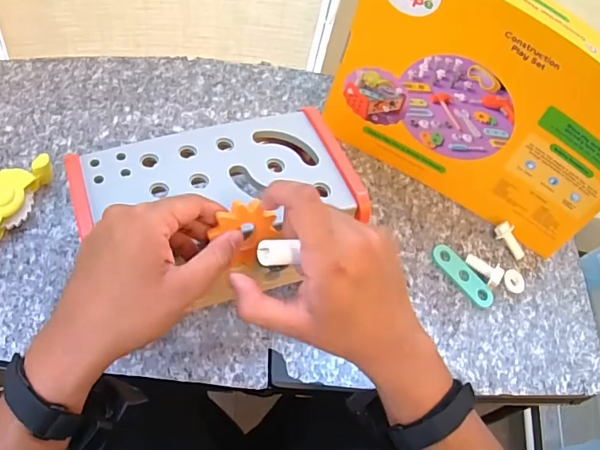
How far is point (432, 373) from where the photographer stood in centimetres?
33.1

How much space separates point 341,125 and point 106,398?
480 mm

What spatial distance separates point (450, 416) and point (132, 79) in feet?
1.983

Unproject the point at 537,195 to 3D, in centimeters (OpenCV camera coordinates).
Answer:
(31.5, -5.0, 59.8)

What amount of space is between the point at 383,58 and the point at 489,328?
0.349 metres

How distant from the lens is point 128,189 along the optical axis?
38.9 centimetres

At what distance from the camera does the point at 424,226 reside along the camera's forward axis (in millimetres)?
640

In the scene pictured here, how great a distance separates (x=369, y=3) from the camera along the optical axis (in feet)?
1.695

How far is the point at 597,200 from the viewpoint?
1.832 feet

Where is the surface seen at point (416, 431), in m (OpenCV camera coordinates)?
(0.090, 0.145, 0.328)

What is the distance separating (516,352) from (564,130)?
0.907 ft

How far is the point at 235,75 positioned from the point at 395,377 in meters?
0.535

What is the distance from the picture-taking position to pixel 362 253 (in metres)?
0.313

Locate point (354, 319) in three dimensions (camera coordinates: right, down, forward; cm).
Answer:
(3.6, 6.0, 31.4)

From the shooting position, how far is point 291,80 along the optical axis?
2.424 feet

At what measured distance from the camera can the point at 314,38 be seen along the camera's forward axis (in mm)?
1162

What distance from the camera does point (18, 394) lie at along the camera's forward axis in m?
0.247

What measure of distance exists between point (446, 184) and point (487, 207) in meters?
0.068
